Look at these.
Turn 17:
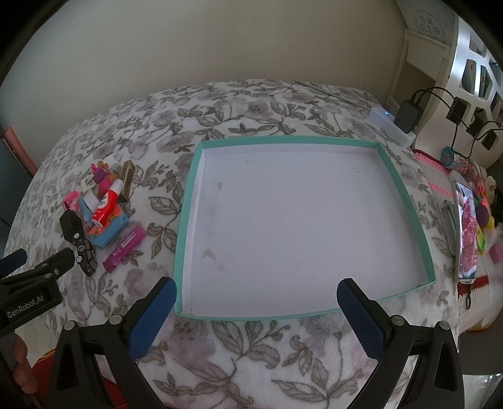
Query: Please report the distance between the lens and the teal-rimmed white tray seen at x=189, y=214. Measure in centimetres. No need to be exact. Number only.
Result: 21
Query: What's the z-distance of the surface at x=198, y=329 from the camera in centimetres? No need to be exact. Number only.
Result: 17
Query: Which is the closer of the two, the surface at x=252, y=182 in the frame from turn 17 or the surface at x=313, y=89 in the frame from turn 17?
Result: surface at x=252, y=182 in the frame from turn 17
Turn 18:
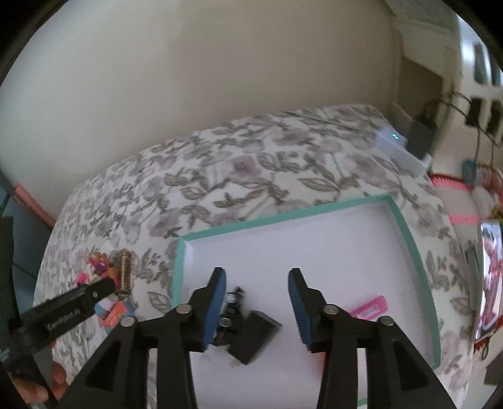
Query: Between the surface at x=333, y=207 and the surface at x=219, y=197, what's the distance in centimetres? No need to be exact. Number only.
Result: 18
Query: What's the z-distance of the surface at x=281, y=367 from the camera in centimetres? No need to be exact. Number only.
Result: 16
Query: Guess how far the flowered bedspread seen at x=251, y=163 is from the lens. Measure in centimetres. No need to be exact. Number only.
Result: 34
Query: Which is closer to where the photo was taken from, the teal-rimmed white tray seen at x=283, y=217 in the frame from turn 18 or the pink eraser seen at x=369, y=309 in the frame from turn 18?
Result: pink eraser
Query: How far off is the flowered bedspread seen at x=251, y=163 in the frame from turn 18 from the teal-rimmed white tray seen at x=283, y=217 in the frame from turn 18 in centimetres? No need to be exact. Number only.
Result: 14
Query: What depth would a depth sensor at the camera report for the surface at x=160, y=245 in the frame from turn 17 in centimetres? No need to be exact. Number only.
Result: 22
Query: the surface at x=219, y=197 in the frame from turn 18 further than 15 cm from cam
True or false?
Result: true
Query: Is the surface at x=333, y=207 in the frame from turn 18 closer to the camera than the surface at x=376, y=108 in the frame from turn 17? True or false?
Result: true
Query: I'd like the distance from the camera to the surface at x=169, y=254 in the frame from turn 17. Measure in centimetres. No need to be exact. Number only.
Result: 21
